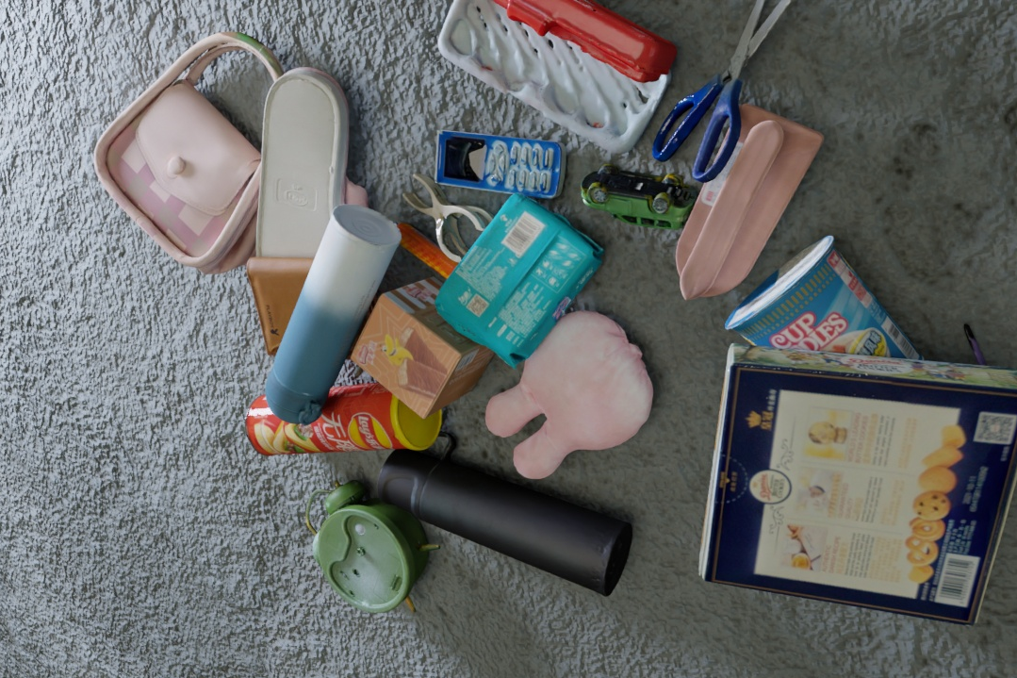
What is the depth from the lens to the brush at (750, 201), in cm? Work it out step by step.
Edge pixels: (777, 114), (688, 299)
Real size across the line of sight ≈ 15.4 cm
Apparent size = √((777 - 688)² + (299 - 114)²) = 205 px
Focal length ≈ 860 px
Distance = focal length × real size / apparent size = 860 × 15.4 / 205 = 64.6 cm
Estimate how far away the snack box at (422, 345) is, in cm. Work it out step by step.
Edge pixels: (380, 295), (455, 400)
Real size across the line of sight ≈ 12.0 cm
Apparent size = √((455 - 380)² + (400 - 295)²) = 129 px
Distance = focal length × real size / apparent size = 860 × 12.0 / 129 = 80.0 cm
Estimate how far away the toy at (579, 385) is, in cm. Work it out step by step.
Edge pixels: (491, 433), (628, 338)
Real size across the line of sight ≈ 14.7 cm
Apparent size = √((628 - 491)² + (433 - 338)²) = 167 px
Distance = focal length × real size / apparent size = 860 × 14.7 / 167 = 75.7 cm
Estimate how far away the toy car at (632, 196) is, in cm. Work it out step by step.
Edge pixels: (580, 187), (694, 205)
Real size across the line of sight ≈ 9.3 cm
Apparent size = √((694 - 580)² + (205 - 187)²) = 115 px
Distance = focal length × real size / apparent size = 860 × 9.3 / 115 = 69.5 cm
